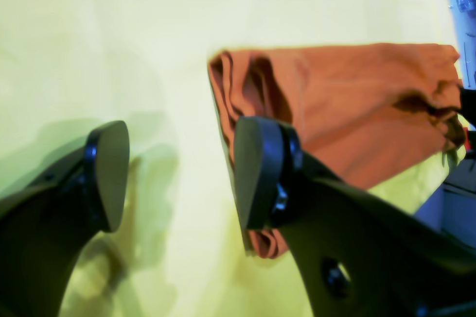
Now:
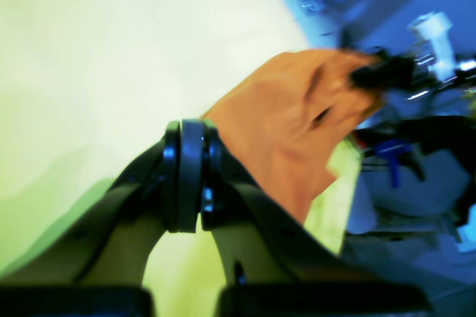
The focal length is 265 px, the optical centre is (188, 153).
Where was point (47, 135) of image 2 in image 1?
[303, 27]
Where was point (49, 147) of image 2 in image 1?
[303, 35]
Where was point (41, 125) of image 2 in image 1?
[302, 20]
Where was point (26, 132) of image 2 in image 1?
[297, 21]
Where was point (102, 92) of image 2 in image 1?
[328, 12]
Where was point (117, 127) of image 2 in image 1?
[330, 39]
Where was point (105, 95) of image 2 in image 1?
[328, 15]
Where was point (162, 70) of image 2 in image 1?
[358, 10]
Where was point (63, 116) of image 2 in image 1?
[310, 19]
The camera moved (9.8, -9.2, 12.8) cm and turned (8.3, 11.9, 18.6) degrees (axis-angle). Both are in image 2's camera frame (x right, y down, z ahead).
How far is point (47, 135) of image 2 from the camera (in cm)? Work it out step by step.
In image 1: (303, 27)
Lens distortion: small
With the camera's turn undone = (303, 27) rotated by (-8.3, -11.9, -18.6) degrees = (204, 58)
Disparity in x = 204 - 47 = 157 px
Pixels from centre = 204 - 188 = 16 px
Depth = (focal length × move right - pixels from centre × move ahead) / disparity = (265 × 9.8 - 16 × 12.8) / 157 = (2597 - 204.8) / 157 = 2392.2 / 157 = 15.2 cm
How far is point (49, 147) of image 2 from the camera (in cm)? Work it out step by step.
In image 1: (303, 35)
Lens distortion: small
With the camera's turn undone = (303, 35) rotated by (-8.3, -11.9, -18.6) degrees = (206, 64)
Disparity in x = 206 - 49 = 157 px
Pixels from centre = 206 - 188 = 18 px
Depth = (focal length × move right - pixels from centre × move ahead) / disparity = (265 × 9.8 - 18 × 12.8) / 157 = (2597 - 230.4) / 157 = 2366.6 / 157 = 15.1 cm
